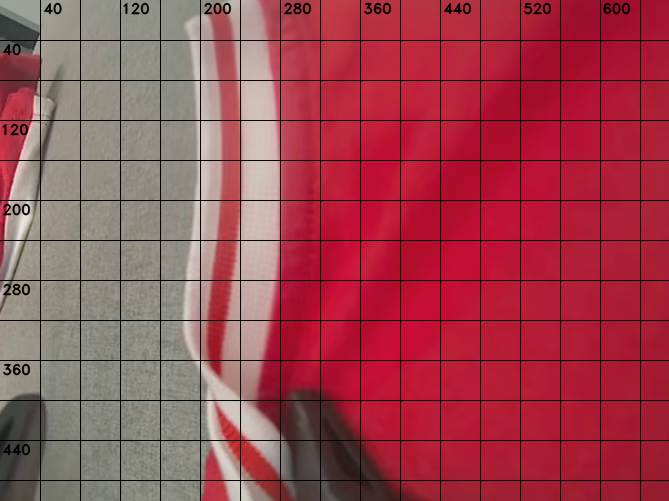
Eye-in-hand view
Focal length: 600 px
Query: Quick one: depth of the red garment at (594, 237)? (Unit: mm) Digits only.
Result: 88
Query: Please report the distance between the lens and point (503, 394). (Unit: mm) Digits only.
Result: 90
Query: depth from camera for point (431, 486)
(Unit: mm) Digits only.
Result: 92
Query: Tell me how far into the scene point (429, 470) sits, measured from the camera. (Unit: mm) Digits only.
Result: 93
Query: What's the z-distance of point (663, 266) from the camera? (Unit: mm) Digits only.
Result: 81
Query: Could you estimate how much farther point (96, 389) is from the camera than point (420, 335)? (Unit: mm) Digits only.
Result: 103
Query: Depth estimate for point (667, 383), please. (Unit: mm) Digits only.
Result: 77
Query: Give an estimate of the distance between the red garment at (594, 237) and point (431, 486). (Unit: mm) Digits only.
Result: 40
